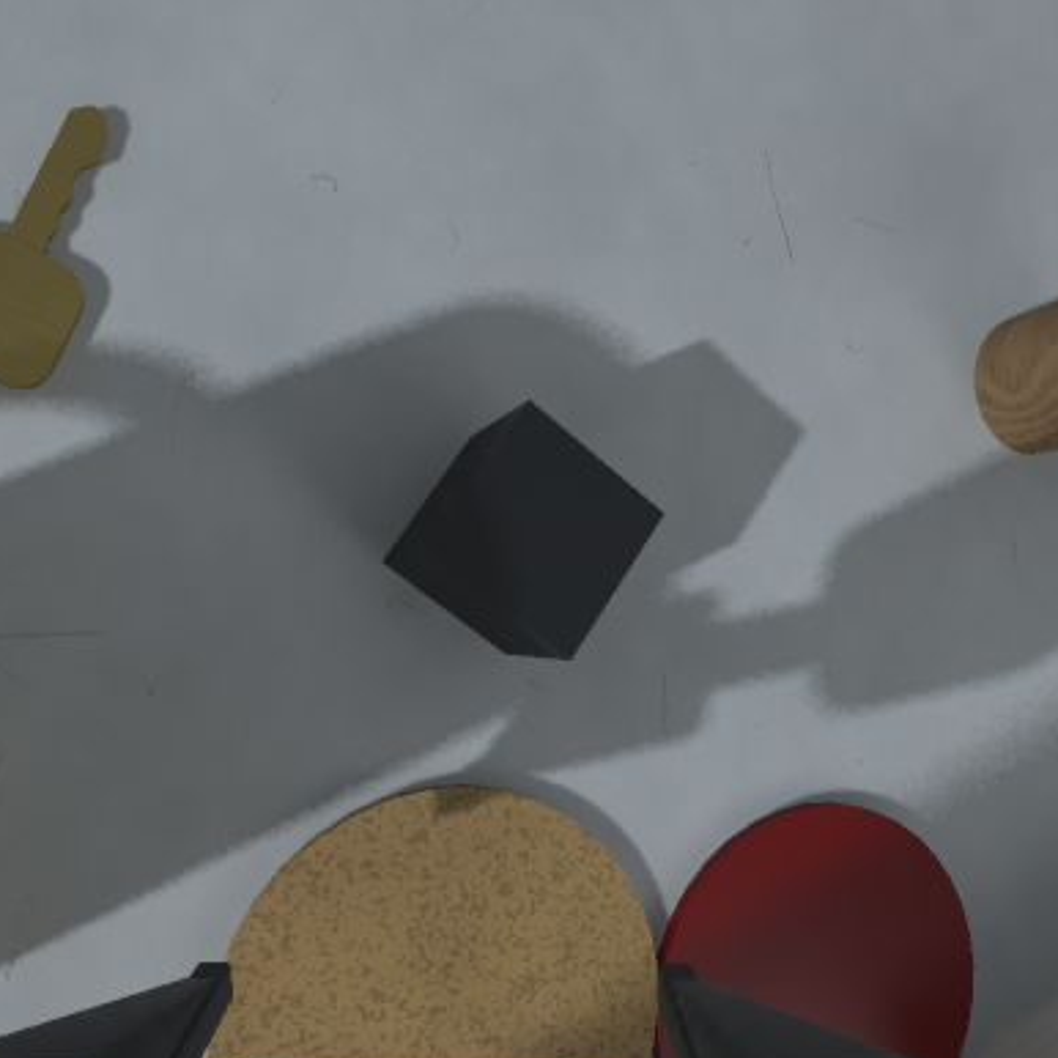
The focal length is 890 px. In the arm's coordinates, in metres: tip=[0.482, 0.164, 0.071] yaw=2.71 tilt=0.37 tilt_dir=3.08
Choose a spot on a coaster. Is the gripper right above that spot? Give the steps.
Coaster: at (445, 944)
Going straight down, the gripper lands at: (384, 902)
Offset right in the picture ≈ 0.014 m
Offset up in the picture ≈ -0.010 m
Picture right, in the arm's axes = (cos(yaw), sin(yaw)) = (cos(2.71), sin(2.71)) = (-0.908, 0.418)
Picture up, in the arm's axes = (-sin(yaw), cos(yaw)) = (-0.418, -0.908)
Move = offset right × picture right + offset up × picture up = 0.014 × (-0.908, 0.418) + (-0.010) × (-0.418, -0.908) = (-0.009, 0.015) m
New position = tip + move = (0.482, 0.164) + (-0.009, 0.015) = (0.473, 0.179) m
Distance to move = √((-0.009)² + 0.015²) = 0.017 m
Lined up (within 0.02 m)? 0.017 < 0.02, so yes
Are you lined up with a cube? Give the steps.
Cube: at (524, 535)
Going straight down, the gripper lands at: (384, 902)
Offset right in the picture ≈ 0.020 m
Offset up in the picture ≈ 0.078 m
Picture right, in the arm's axes = (cos(yaw), sin(yaw)) = (cos(2.71), sin(2.71)) = (-0.908, 0.418)
Picture up, in the arm's axes = (-sin(yaw), cos(yaw)) = (-0.418, -0.908)
Move = offset right × picture right + offset up × picture up = 0.020 × (-0.908, 0.418) + 0.078 × (-0.418, -0.908) = (-0.051, -0.062) m
New position = tip + move = (0.482, 0.164) + (-0.051, -0.062) = (0.431, 0.102) m
Distance to move = √((-0.051)² + (-0.062)²) = 0.080 m
Lined up (within 0.02 m)? 0.080 ≥ 0.02, so no
